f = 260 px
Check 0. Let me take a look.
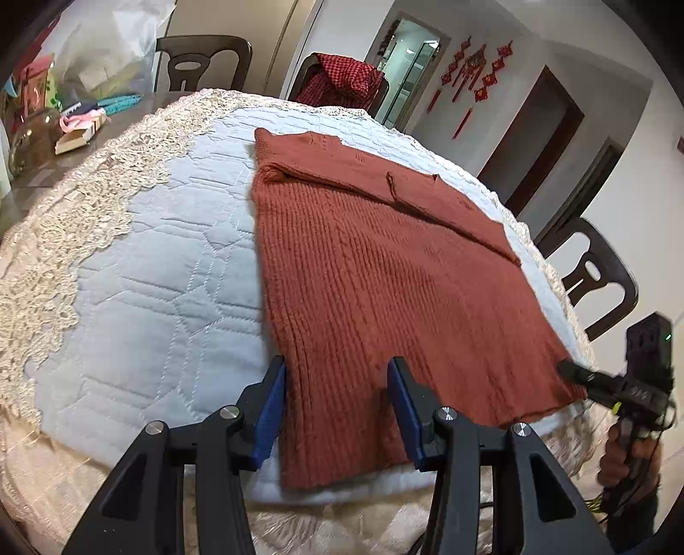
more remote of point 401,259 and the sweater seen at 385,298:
Point 401,259
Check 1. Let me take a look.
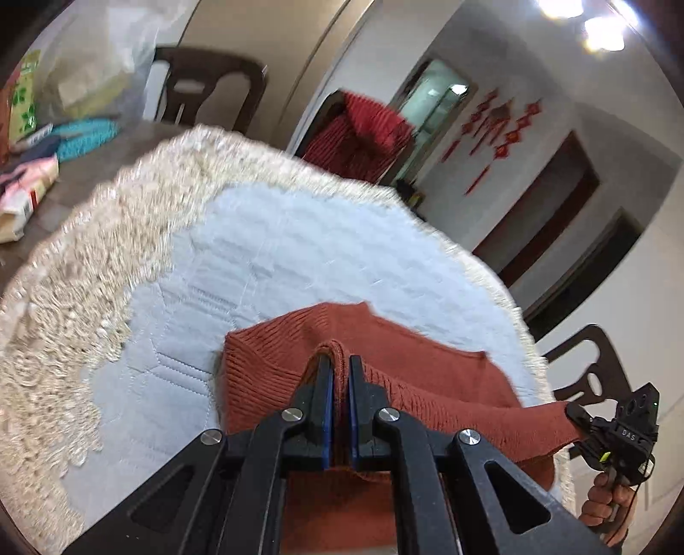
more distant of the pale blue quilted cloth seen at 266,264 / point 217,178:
Point 217,178
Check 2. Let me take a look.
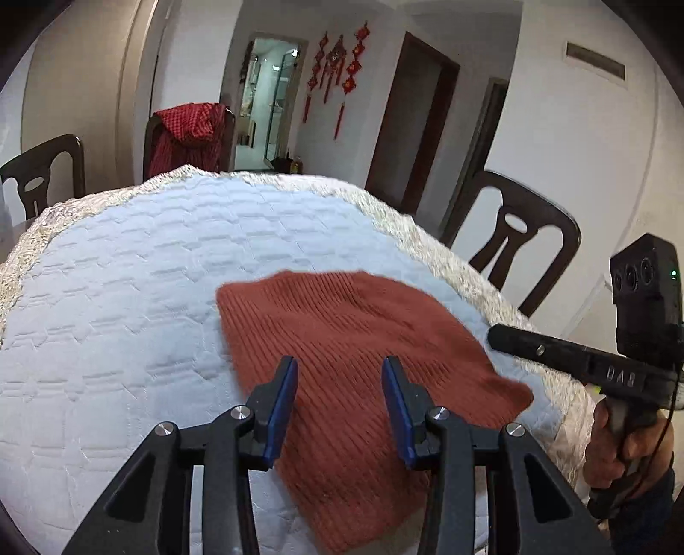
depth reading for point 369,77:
175.8 centimetres
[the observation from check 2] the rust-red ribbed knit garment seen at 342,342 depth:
17.1 centimetres
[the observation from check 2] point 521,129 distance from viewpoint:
92.3 centimetres
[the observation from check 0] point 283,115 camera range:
38.3 centimetres
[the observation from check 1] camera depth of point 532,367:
38.6 centimetres
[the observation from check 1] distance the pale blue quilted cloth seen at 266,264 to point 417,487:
22.0 centimetres
